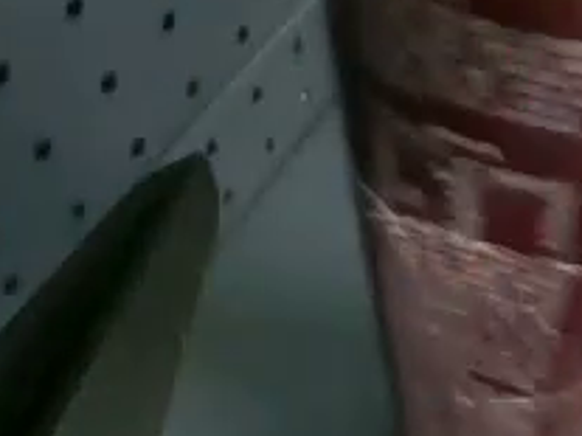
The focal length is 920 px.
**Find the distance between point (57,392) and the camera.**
Looking through the camera, point (57,392) is about 3.6 in away.

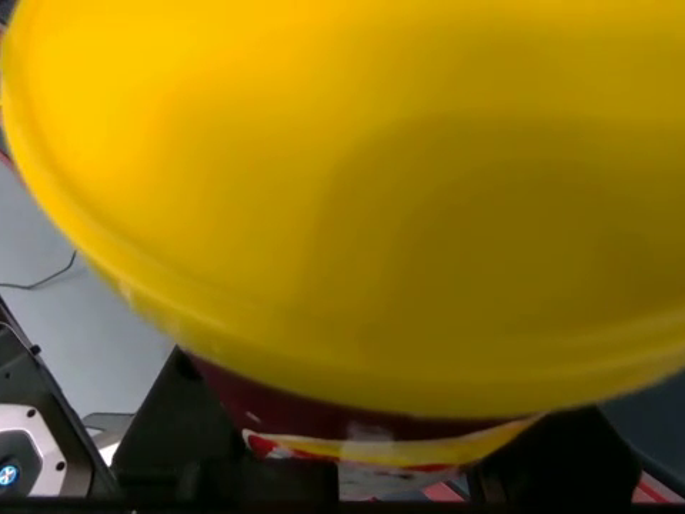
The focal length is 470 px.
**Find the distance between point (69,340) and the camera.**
Looking through the camera, point (69,340) is about 50.0 in away.

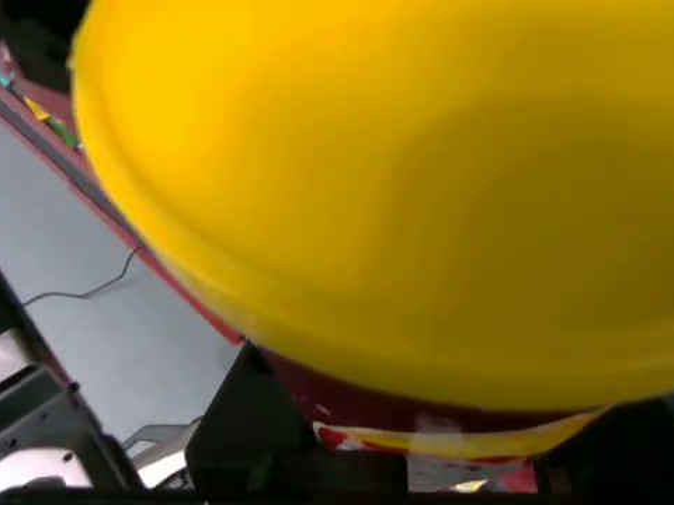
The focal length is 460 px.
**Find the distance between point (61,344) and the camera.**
Looking through the camera, point (61,344) is about 55.0 in away.

